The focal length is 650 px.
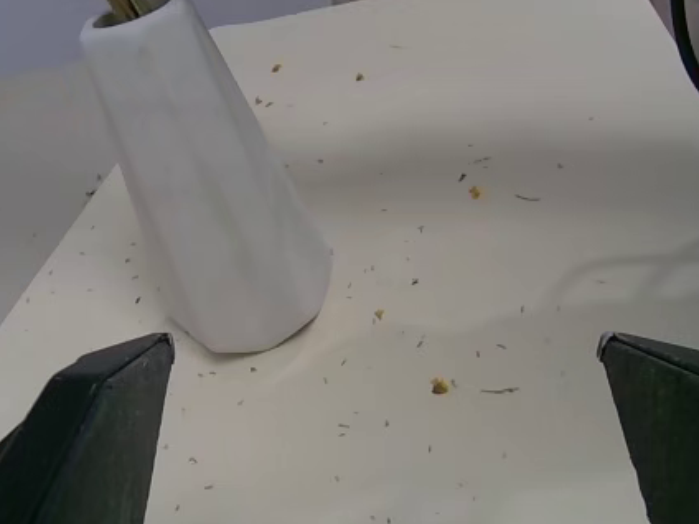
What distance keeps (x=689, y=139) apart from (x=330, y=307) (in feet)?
0.672

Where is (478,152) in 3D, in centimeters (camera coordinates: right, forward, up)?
(7.3, 37.7, 6.1)

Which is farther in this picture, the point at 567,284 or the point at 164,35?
the point at 567,284

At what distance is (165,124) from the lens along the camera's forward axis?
0.753 feet

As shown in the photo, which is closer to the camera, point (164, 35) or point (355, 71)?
point (164, 35)

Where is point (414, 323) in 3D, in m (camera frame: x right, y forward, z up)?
(0.028, 0.280, -0.027)

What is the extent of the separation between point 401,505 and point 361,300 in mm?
108

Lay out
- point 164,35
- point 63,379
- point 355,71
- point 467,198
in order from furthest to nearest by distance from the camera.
point 355,71 → point 467,198 → point 164,35 → point 63,379

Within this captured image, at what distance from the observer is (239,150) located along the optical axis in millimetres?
244

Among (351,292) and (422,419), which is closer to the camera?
(422,419)

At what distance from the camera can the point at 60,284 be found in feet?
1.215

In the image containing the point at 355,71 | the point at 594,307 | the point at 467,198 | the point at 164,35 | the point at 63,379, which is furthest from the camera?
the point at 355,71

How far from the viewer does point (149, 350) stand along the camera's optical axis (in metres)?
0.093

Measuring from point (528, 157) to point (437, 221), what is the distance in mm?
70

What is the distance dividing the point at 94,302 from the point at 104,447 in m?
0.295

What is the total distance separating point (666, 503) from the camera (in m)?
0.087

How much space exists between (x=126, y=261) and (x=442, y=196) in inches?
7.22

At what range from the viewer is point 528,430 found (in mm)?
226

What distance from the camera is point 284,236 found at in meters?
0.267

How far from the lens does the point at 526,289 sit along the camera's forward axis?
0.282m

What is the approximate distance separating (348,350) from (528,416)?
81 mm

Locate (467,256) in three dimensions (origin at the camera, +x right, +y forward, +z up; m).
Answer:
(0.055, 0.307, 0.002)

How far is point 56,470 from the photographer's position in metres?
0.064
